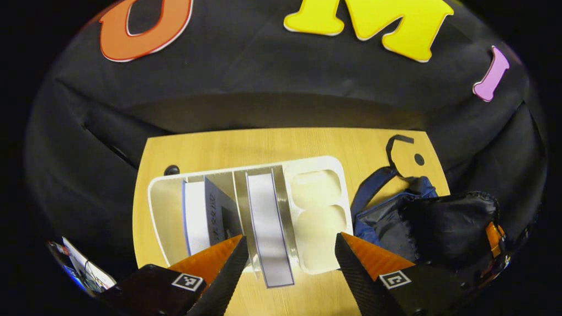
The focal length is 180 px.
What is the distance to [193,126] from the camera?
1.534 feet

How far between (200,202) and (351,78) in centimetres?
40.0

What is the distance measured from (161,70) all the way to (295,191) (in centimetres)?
39.0

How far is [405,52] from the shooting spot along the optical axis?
232 mm

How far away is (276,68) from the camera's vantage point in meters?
0.31

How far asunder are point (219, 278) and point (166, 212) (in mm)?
248

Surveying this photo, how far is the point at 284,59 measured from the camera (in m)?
0.29

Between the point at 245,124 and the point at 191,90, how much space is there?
0.20 m

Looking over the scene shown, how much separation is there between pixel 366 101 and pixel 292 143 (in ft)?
0.82

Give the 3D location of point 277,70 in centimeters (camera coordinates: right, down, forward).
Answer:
(-0.9, -20.4, 32.0)

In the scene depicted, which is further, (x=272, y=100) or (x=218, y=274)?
(x=272, y=100)

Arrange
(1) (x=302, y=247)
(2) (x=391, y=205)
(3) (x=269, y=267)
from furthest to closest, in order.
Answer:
(2) (x=391, y=205)
(1) (x=302, y=247)
(3) (x=269, y=267)

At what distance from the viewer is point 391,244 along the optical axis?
0.33 metres

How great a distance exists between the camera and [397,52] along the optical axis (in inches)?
9.52

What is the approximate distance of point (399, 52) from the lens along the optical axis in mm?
238

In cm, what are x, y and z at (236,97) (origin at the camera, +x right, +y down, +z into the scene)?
(-10.7, -16.3, 38.6)

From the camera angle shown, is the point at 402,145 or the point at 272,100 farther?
the point at 402,145

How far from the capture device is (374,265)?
0.08m

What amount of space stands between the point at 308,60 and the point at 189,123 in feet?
1.22

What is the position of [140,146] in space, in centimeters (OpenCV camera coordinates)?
(-53.8, -5.7, 50.8)

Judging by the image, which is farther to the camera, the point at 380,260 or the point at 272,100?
the point at 272,100

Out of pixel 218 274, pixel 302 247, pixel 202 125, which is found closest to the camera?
pixel 218 274

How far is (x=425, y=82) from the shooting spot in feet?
0.95
